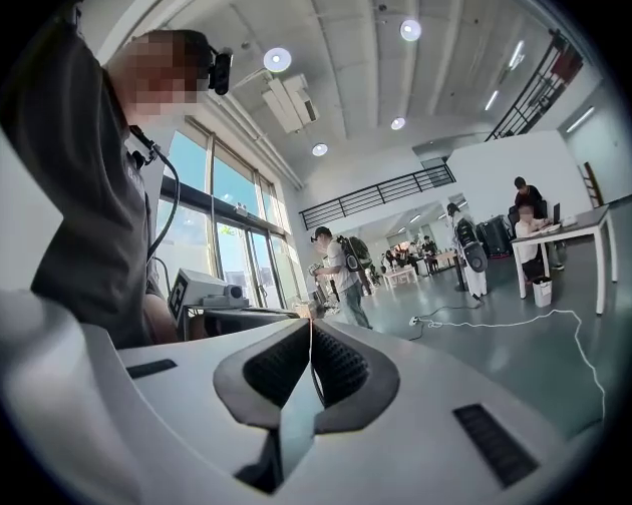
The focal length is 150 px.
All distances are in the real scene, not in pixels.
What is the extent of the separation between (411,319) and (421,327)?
0.30 m

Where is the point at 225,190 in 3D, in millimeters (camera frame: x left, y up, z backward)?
(1823, 1234, -2642)

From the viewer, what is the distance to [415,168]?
15.559ft

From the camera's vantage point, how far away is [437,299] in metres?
2.42

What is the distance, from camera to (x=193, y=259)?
1675mm

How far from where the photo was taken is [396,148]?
193.64 inches

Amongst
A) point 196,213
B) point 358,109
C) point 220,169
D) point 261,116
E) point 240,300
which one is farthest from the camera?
point 358,109

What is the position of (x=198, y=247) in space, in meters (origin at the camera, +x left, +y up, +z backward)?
(1.635, 0.054, -1.791)

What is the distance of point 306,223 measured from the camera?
5.75 m

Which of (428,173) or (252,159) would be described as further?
(428,173)

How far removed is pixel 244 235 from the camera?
2.75 metres

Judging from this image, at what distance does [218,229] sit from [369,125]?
260.19 inches

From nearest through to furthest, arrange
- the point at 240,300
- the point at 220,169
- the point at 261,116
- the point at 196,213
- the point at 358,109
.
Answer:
the point at 240,300 < the point at 196,213 < the point at 220,169 < the point at 261,116 < the point at 358,109

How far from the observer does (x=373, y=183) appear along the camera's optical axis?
5.14 metres

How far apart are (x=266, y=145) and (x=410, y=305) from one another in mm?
5233

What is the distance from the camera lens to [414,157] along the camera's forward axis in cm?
474.8

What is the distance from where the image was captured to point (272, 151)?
3810mm

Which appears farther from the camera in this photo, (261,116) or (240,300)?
(261,116)

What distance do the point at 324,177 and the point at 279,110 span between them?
3.00m

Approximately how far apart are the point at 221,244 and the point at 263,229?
1429 mm

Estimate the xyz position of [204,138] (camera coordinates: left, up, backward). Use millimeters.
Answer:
(2261, 2295, -2182)

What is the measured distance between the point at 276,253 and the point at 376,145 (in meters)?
5.69

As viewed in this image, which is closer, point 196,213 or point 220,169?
point 196,213
